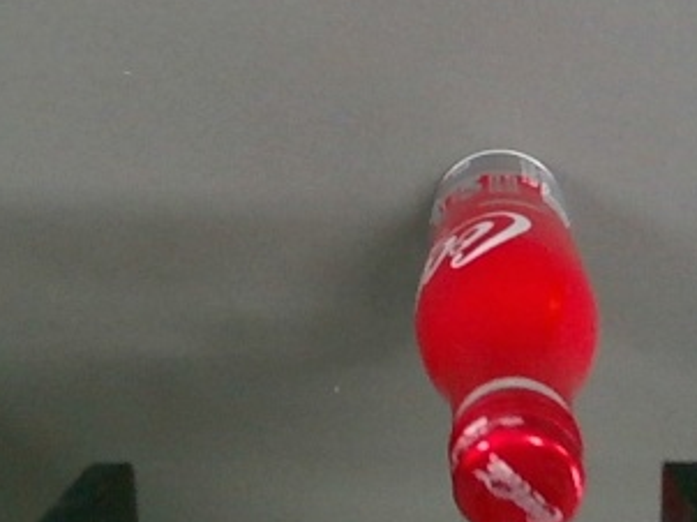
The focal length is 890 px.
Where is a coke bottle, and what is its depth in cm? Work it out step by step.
Location: (497, 312)
Opposite edges: (418, 346), (596, 346)
Apparent span = 596 - 418 = 178 px
Physical span ≈ 4.5 cm
Distance = focal length × physical span / apparent span = 890 × 4.5 / 178 = 22.5 cm
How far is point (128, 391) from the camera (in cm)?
38.0
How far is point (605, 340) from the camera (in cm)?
37.2
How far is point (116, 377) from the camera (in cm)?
37.8
